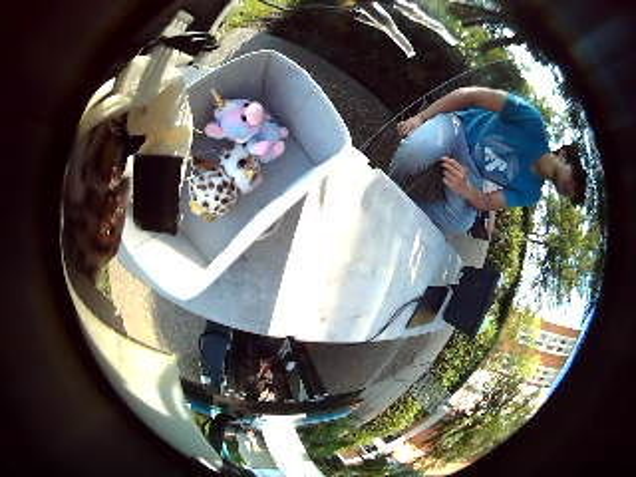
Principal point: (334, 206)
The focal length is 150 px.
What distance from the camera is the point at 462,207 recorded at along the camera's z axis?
0.563 meters

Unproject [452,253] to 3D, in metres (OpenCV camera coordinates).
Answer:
(0.729, 0.196, 0.747)

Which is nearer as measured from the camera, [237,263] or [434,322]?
[237,263]

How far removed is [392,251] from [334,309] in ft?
0.886

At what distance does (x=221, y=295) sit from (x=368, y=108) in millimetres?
1408

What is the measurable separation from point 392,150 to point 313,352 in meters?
1.823

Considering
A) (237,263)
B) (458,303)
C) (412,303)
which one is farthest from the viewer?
(458,303)

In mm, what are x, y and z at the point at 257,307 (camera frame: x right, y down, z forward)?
(-193, 220, 327)

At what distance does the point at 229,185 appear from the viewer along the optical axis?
8.58 inches

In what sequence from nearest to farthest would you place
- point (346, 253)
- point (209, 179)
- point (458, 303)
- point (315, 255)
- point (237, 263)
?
point (209, 179), point (237, 263), point (315, 255), point (346, 253), point (458, 303)

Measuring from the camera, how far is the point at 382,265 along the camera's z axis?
18.87 inches

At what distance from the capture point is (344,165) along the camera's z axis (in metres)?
0.394

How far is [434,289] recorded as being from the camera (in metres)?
0.638

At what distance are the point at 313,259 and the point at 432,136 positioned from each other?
58.7 cm

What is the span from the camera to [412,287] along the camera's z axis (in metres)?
0.576

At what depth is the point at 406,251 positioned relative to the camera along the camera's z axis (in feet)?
1.739

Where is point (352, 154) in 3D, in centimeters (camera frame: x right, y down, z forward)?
(5.8, -19.1, 40.3)

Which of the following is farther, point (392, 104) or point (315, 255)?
point (392, 104)

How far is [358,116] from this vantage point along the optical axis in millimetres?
965

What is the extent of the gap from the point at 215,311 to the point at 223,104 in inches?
17.68

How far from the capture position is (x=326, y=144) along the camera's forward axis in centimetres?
25.5

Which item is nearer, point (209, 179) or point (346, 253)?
point (209, 179)

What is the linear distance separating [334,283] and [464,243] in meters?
2.413
